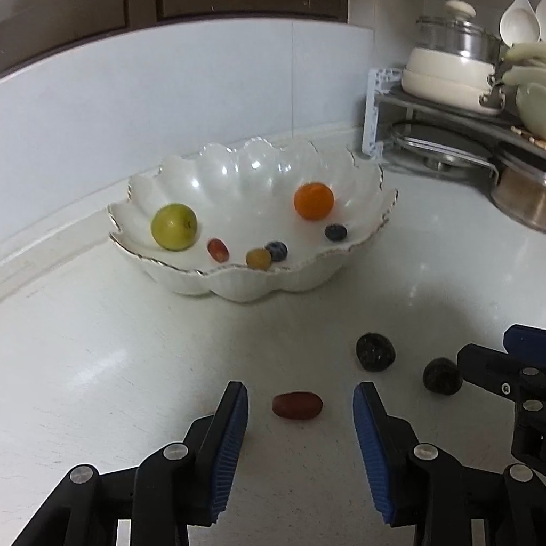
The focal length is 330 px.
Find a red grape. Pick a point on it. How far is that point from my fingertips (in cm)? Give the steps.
Where the fingertips would meet: pixel (299, 392), depth: about 13.1 cm
Red grape: pixel (296, 405), depth: about 20.2 cm
Ahead = object depth - fingertip depth = 20.2 - 13.1 = 7.1 cm
Right of the fingertips: about -0.2 cm
Down from the fingertips: about 2.8 cm
Total distance = sqrt(ahead^2 + right^2 + down^2) = sqrt(7.1^2 + (-0.2)^2 + 2.8^2) = 7.6 cm
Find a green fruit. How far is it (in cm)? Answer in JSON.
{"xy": [174, 226], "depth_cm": 29.6}
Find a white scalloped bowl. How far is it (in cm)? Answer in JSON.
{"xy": [360, 169], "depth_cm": 34.9}
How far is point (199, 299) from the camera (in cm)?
28.7
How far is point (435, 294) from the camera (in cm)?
29.3
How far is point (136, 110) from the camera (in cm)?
30.2
